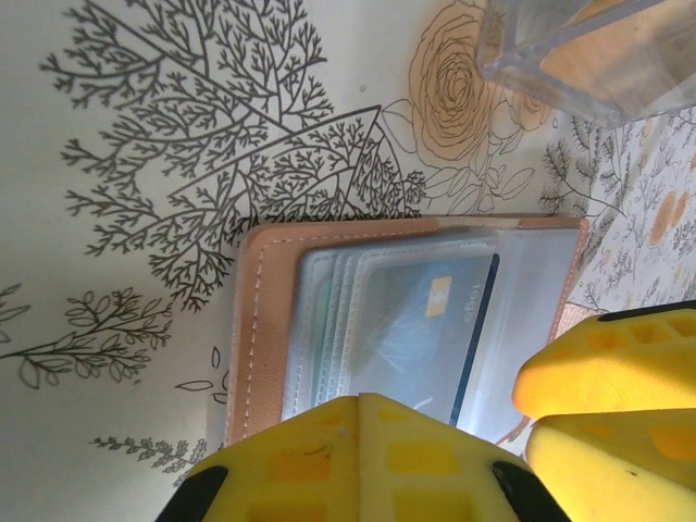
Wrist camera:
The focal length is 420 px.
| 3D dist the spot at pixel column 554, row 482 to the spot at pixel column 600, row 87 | 12.6 cm |
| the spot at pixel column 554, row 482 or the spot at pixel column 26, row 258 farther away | the spot at pixel column 554, row 482 |
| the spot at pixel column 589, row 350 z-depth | 12.4 cm |
